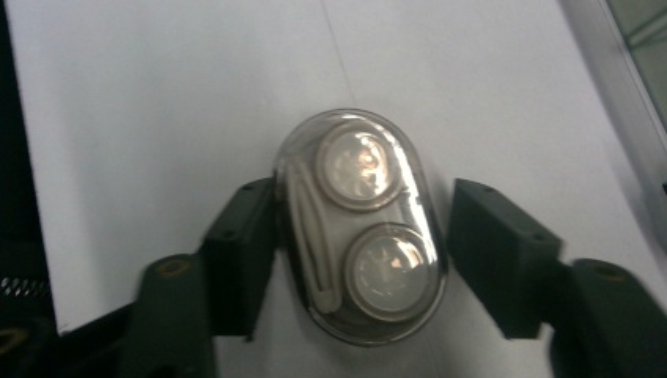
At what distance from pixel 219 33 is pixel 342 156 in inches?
2.62

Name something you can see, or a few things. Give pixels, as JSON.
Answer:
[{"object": "small clear oval case", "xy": [361, 226]}]

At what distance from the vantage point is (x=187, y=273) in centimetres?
6.1

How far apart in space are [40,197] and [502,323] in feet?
0.46

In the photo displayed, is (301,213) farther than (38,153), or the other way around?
(38,153)

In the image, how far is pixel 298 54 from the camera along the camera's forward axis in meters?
0.12

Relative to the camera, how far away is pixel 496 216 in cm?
7.4

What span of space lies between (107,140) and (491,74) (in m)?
0.13

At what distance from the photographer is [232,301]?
67 mm

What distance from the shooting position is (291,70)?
0.12 m

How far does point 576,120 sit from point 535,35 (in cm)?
3.2

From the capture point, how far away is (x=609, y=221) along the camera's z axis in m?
0.11

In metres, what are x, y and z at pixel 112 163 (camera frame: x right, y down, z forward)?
(-0.073, -0.009, 0.113)

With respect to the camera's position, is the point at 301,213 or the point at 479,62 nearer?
the point at 301,213

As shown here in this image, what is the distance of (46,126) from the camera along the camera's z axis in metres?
0.12

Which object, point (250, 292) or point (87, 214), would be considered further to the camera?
point (87, 214)

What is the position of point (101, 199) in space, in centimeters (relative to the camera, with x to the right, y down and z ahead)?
(-7.6, 0.3, 11.2)

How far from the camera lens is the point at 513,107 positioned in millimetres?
114
